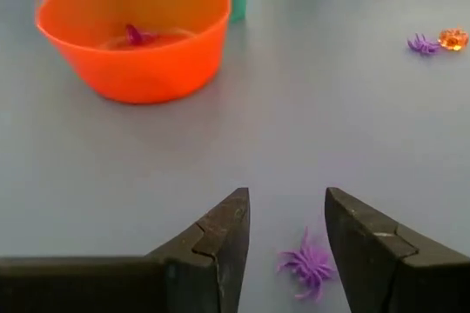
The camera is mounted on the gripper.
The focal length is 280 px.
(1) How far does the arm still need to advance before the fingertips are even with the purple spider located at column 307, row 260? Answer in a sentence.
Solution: The approach depth from the fingertips to the purple spider located at column 307, row 260 is about 0.007m.
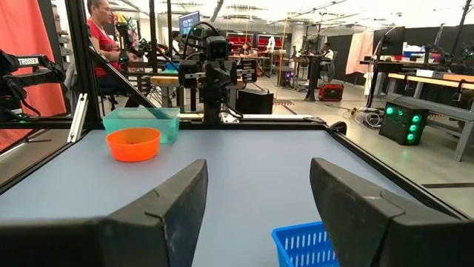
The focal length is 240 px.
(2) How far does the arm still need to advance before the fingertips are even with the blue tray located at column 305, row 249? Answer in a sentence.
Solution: The approach depth from the fingertips to the blue tray located at column 305, row 249 is about 0.113m.
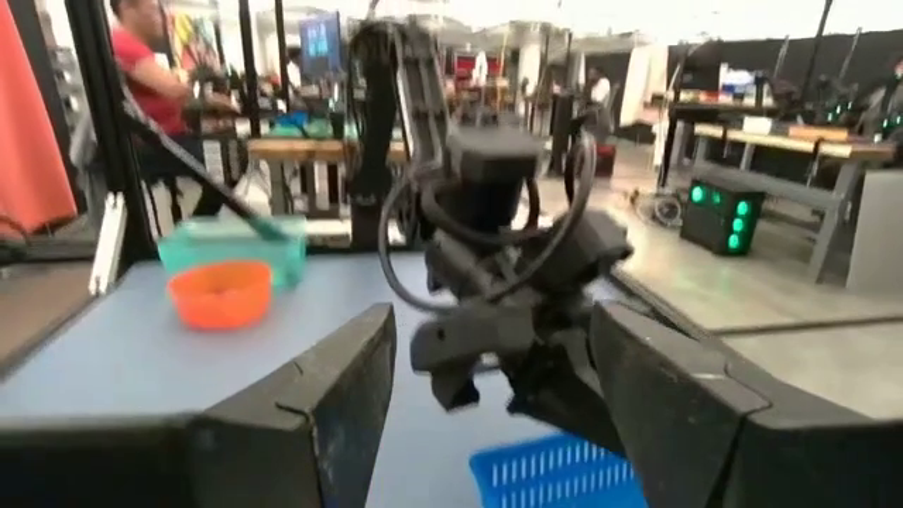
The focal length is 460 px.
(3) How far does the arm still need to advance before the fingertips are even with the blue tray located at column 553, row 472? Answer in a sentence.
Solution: The approach depth from the fingertips to the blue tray located at column 553, row 472 is about 0.147m.
